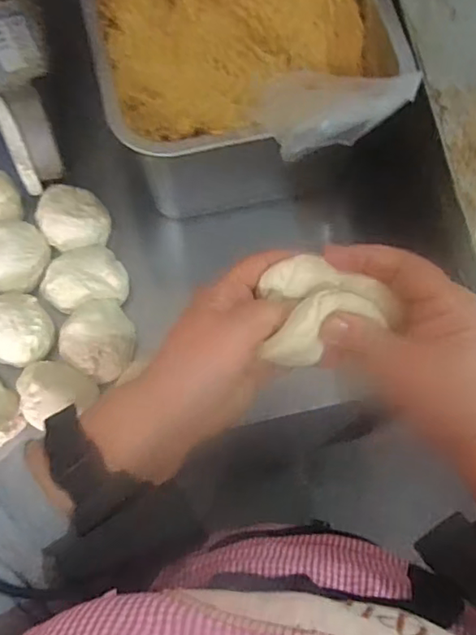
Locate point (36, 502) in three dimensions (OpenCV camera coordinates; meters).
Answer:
(-0.106, 0.098, 0.291)

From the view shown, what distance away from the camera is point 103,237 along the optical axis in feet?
1.929

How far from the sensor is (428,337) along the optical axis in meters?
0.299

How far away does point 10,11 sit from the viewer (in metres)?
0.402

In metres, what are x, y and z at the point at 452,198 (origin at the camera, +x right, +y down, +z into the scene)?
(0.177, -0.096, 0.487)

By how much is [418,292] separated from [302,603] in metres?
0.167

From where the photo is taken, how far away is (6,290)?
56.2 cm

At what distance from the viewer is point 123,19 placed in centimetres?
54.4

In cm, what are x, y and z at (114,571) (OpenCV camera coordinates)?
(-6.0, 12.5, 26.7)

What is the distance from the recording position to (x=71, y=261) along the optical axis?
559 mm

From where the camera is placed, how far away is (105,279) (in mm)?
549

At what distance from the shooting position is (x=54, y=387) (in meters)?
0.516

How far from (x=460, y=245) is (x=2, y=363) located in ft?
1.393

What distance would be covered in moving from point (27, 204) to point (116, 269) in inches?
5.22

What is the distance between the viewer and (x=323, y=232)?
0.633m

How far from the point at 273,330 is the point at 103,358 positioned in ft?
0.871
